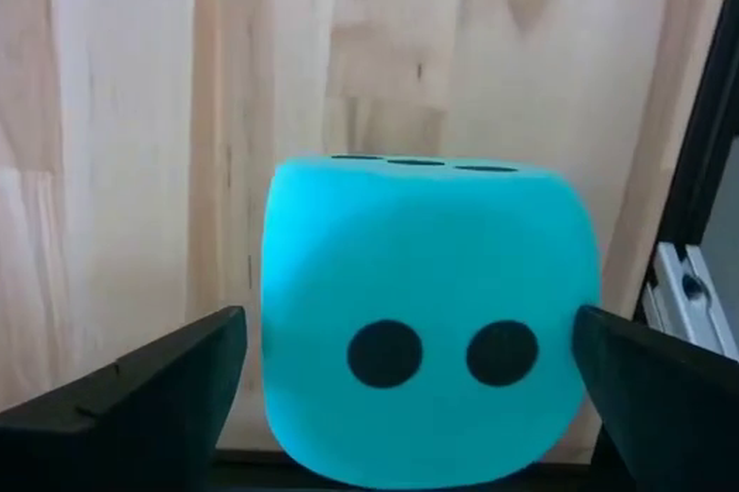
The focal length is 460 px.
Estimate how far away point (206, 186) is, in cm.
16.2
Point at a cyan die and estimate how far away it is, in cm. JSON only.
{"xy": [432, 271], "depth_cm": 9.7}
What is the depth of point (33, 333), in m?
0.17
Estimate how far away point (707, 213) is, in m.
0.17
